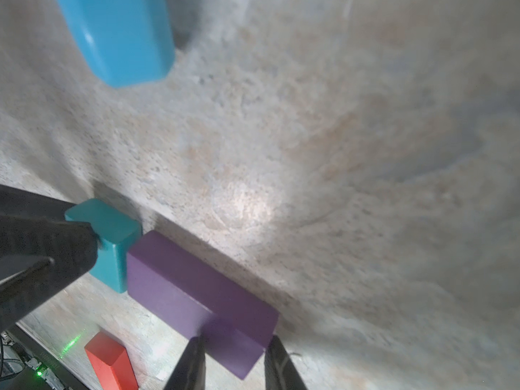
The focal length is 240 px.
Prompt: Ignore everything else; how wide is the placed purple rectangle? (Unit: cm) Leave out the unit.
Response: 3.0

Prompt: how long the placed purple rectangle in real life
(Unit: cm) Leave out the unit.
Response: 6.1

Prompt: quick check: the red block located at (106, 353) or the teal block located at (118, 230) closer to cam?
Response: teal block

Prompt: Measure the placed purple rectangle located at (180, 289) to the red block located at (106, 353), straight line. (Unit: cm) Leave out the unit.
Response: 14.5

